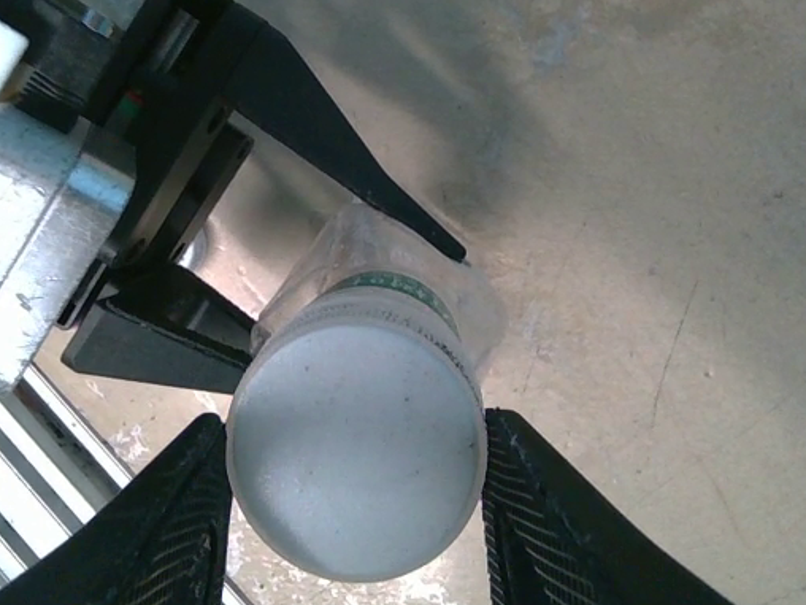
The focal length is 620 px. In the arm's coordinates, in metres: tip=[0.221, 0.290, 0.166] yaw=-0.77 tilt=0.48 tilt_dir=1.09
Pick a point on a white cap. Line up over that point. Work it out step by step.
White cap: at (356, 450)
Going straight down, the gripper lands at: (357, 443)
Gap right in the picture ≈ 0.001 m
Gap up in the picture ≈ 0.001 m
Picture right, in the arm's axes = (cos(yaw), sin(yaw)) = (cos(-0.77), sin(-0.77)) = (0.718, -0.696)
Picture up, in the arm's axes = (-sin(yaw), cos(yaw)) = (0.696, 0.718)
Move = gap right * picture right + gap up * picture up = 0.001 * (0.718, -0.696) + 0.001 * (0.696, 0.718) = (0.001, 0.000) m
Target = tip + move = (0.221, 0.290) + (0.001, 0.000) = (0.222, 0.290) m
Length of the move = sqrt(0.001^2 + 0.000^2) = 0.001 m
Lined up already (within 0.02 m)? 0.001 < 0.02, so yes
